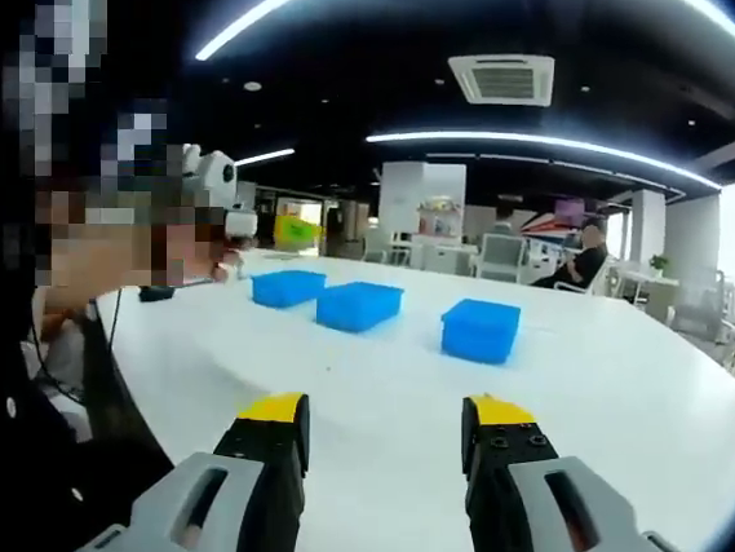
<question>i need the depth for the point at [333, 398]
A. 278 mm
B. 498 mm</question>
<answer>A</answer>
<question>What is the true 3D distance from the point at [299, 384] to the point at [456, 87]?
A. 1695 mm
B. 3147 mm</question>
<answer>B</answer>
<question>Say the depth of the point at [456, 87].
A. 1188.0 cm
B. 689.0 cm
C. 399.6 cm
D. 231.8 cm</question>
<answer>D</answer>
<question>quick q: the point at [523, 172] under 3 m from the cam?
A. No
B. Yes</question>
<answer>A</answer>
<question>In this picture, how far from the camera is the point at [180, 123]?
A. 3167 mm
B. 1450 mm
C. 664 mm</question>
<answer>A</answer>
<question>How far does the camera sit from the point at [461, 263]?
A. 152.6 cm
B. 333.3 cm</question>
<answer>B</answer>
